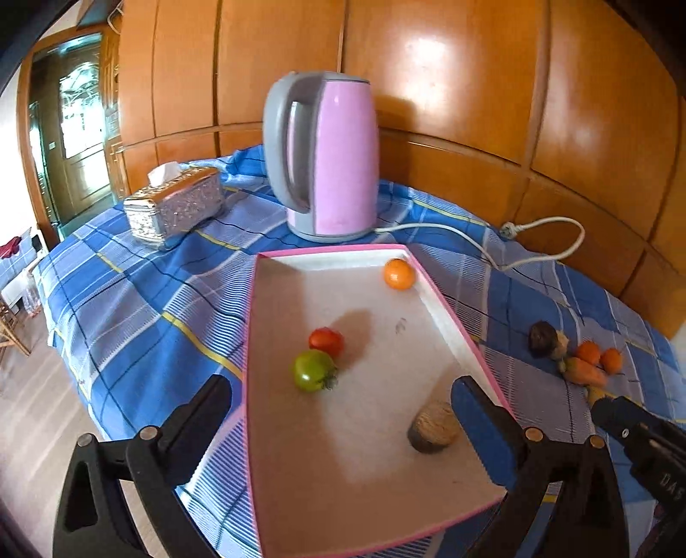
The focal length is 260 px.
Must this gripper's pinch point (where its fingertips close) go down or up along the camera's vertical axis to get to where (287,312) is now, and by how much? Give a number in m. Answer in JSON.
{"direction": "up", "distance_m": 0.022}

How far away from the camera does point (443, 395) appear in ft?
0.655

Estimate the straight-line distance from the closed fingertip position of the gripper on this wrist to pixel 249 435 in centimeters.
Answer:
8.2

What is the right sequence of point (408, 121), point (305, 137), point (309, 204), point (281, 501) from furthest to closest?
point (408, 121) → point (309, 204) → point (305, 137) → point (281, 501)

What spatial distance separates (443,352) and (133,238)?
0.553 metres

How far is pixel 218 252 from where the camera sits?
35.9 cm

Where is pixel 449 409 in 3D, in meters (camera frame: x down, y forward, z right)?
(0.077, 0.163, 0.077)

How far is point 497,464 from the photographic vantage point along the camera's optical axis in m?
0.060

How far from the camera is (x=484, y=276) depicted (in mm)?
331

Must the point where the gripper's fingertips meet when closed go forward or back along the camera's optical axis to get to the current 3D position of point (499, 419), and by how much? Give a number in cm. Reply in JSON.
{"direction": "back", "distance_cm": 6.0}

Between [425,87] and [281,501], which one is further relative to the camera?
[425,87]

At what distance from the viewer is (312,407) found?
0.615 ft

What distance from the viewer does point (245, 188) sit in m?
0.530

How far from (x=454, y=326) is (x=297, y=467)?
181mm

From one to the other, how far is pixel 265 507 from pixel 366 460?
0.252ft

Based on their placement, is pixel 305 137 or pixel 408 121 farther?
pixel 408 121

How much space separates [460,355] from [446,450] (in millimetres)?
89

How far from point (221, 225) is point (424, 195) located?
15.02 inches

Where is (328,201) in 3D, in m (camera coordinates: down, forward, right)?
(-0.128, 0.330, -0.015)

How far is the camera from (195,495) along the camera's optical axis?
0.126 metres

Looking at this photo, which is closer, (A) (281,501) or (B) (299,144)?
(A) (281,501)

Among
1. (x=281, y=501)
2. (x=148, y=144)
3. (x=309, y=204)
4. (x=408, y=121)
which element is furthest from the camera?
(x=148, y=144)

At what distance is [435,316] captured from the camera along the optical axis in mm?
261

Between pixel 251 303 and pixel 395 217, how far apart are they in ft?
1.035

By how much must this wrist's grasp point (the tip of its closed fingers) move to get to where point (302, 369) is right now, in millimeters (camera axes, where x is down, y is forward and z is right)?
(16, 55, -27)

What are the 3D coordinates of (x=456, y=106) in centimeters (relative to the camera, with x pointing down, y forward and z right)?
(-34.8, 34.8, 21.0)

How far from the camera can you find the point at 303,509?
5.04 inches
